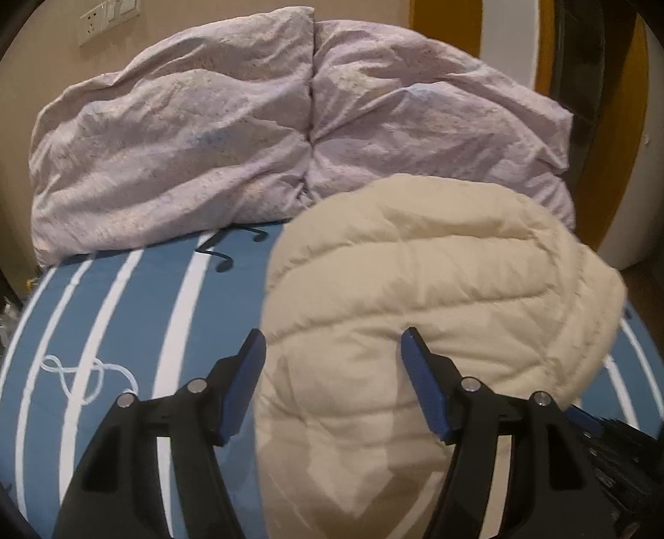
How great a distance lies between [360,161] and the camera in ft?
1.180

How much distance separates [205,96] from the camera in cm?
27.7

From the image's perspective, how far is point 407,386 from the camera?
0.102 metres

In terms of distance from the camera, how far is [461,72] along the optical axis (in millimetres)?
288

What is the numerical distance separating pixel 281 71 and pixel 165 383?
419 millimetres

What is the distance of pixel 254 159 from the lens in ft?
1.129

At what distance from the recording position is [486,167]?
1.119ft

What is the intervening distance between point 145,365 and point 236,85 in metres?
0.371

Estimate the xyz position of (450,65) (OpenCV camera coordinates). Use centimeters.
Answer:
(17.9, -31.1, 28.1)

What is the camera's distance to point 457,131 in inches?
12.31

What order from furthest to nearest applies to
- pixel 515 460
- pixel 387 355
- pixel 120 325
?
1. pixel 120 325
2. pixel 387 355
3. pixel 515 460

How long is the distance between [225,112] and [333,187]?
0.635ft

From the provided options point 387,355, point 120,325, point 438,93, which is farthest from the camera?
point 438,93

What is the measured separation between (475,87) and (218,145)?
400 mm

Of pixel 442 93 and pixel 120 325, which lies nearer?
pixel 120 325

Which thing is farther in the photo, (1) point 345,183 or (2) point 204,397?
(1) point 345,183

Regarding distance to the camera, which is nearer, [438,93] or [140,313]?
[140,313]

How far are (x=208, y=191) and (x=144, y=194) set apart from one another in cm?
11.6

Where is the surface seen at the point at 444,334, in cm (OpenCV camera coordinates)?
(5.4, 3.1, 11.6)

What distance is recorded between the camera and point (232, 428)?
66 mm

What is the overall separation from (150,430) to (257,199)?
336mm

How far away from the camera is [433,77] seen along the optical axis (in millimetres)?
303

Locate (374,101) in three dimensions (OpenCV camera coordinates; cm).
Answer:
(5.7, -22.8, 30.4)
